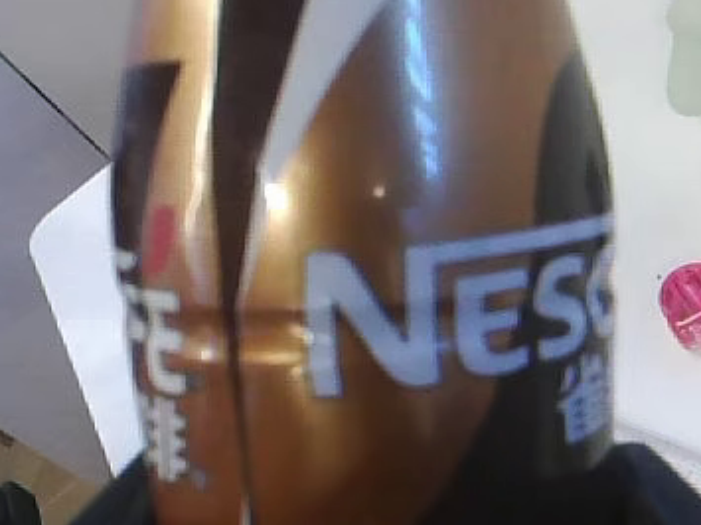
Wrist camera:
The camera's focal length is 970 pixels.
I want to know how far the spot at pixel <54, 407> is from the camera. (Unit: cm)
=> 153.3 cm.
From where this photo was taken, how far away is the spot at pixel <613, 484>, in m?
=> 0.103 m.
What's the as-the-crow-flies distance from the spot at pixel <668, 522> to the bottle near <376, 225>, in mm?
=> 41 mm.
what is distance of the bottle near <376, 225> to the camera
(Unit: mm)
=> 85 mm.
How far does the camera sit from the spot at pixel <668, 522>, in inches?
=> 3.7 in.
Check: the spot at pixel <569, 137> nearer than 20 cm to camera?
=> Yep.
